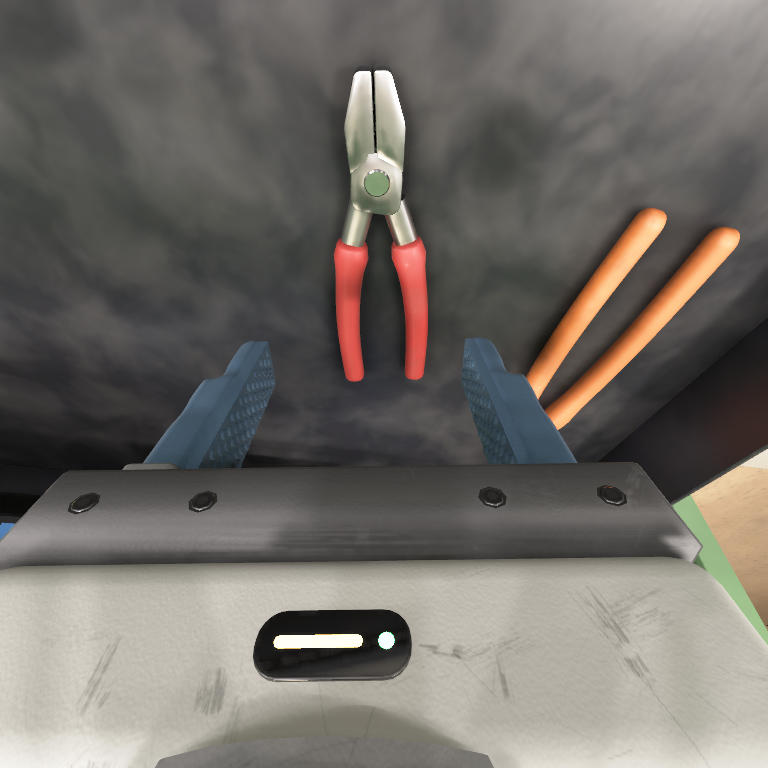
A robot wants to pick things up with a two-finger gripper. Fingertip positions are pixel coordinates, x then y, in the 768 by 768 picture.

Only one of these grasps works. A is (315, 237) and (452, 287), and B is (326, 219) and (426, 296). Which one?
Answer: A

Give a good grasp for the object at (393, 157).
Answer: [[314, 264], [446, 258]]

